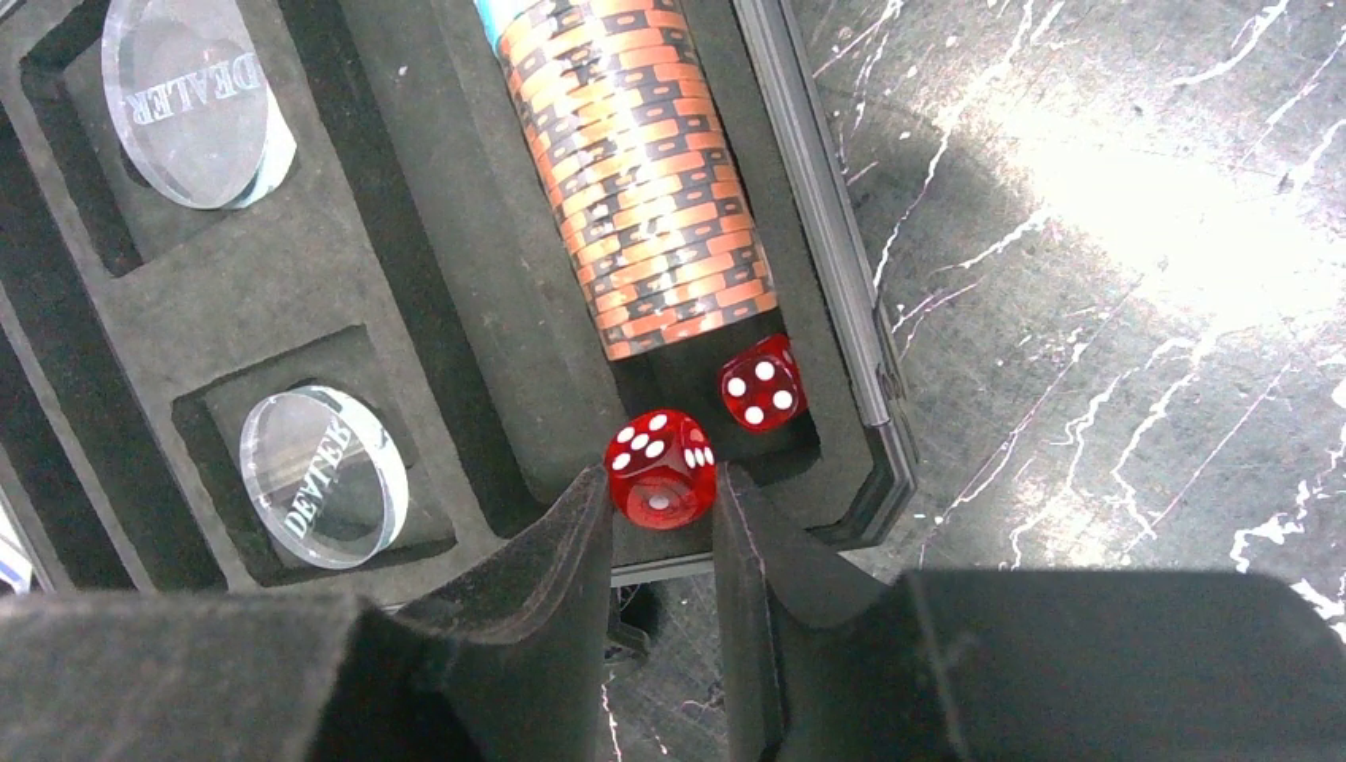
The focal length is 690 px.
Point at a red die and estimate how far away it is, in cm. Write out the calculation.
Position in the image: (659, 469)
Opposite edges: (651, 412), (672, 529)
Apparent size = √((672 − 651)² + (529 − 412)²) = 119 px
True size ≈ 2.5 cm
Depth = focal length × true size / apparent size = 690 × 2.5 / 119 = 14.5 cm
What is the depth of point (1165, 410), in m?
0.170
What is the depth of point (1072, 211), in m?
0.165
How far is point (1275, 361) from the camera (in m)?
0.160
